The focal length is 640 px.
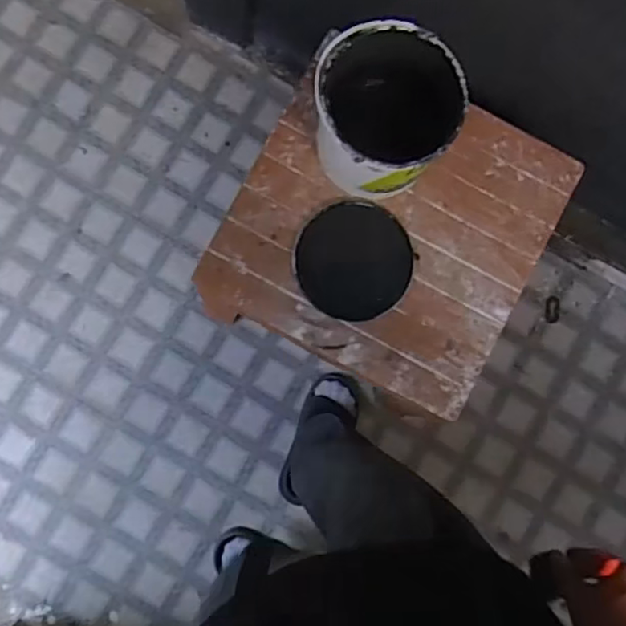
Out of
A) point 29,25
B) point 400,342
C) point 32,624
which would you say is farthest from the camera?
point 29,25

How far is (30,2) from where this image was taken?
1440 mm

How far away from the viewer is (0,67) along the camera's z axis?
1.421 m

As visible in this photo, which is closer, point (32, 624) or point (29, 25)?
point (32, 624)

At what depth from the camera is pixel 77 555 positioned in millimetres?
1331

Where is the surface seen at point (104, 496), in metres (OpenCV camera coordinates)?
(-0.441, 0.388, 1.349)

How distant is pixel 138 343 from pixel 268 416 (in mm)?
323

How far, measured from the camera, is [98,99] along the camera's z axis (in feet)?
4.627

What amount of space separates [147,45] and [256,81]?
0.855 ft

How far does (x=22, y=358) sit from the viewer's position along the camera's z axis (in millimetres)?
1361

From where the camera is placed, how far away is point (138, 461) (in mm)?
1361

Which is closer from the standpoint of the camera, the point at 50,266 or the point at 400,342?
the point at 400,342

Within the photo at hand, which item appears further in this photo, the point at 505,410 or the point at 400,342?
the point at 505,410

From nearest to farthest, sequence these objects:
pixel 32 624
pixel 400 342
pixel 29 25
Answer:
pixel 400 342
pixel 32 624
pixel 29 25

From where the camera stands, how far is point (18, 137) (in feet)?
4.589

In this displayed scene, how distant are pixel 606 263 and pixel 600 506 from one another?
0.535m

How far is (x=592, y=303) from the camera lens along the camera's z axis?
1410mm

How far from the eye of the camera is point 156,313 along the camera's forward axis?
4.541 feet

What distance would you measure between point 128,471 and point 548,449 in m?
0.911

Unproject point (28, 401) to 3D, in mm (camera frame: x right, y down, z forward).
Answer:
(-604, 188, 1352)

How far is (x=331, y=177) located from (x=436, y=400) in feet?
1.210

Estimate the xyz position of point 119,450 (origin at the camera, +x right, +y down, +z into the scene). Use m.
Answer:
(-0.413, 0.294, 1.361)

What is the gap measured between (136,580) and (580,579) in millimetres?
992
